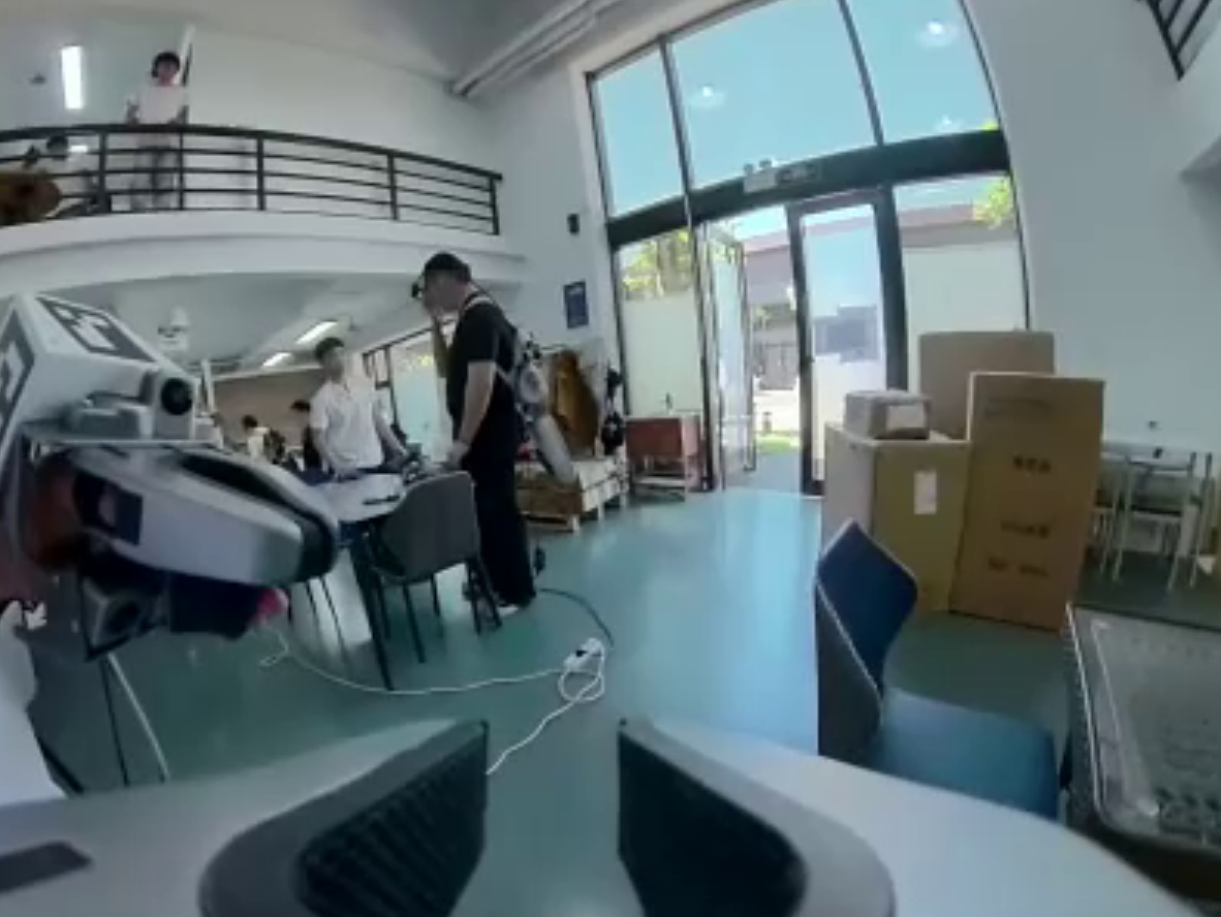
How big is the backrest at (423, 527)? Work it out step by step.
True size ~ 42.6 cm
Edge pixels: (378, 537), (475, 517)
Apparent size = sqrt((475 - 378)**2 + (537 - 517)**2) = 99 px
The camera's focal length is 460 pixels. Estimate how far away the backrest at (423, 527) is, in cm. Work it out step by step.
Distance = focal length * true size / apparent size = 460 * 42.6 / 99 = 197.9 cm
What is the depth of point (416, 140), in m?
4.131
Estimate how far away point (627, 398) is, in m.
5.017
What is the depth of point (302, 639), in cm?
232.9
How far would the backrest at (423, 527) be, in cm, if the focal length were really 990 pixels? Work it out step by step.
Distance = focal length * true size / apparent size = 990 * 42.6 / 99 = 426.0 cm
